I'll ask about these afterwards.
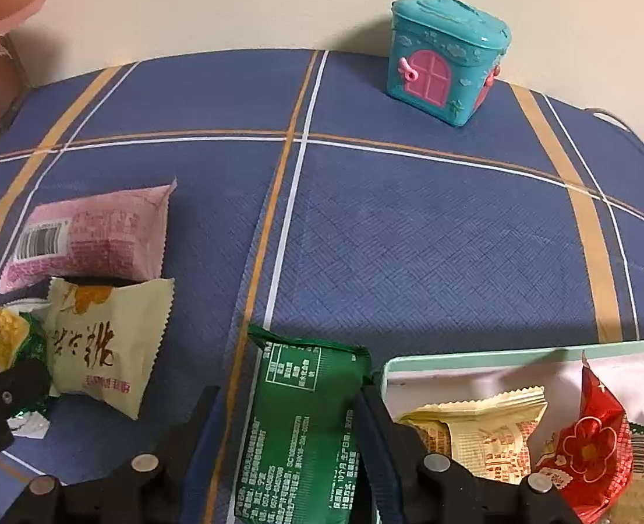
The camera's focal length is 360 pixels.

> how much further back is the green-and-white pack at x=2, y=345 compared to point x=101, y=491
It's 5.4 centimetres deeper.
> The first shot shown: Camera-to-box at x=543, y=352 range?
That's 12.8 centimetres.
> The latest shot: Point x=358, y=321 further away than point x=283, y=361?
yes
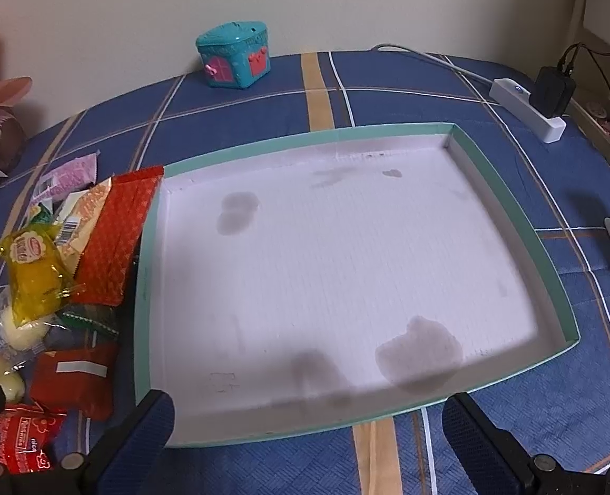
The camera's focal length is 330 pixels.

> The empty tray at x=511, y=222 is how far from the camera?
Roughly 23.1 centimetres.
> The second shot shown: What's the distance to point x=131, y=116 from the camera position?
Depth: 40.3 centimetres.
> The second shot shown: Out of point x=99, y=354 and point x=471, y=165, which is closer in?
The closer one is point x=99, y=354.
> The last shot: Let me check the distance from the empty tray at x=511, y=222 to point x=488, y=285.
Somewhere around 6.3 centimetres.
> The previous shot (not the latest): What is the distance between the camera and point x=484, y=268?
Looks like 18.1 centimetres.
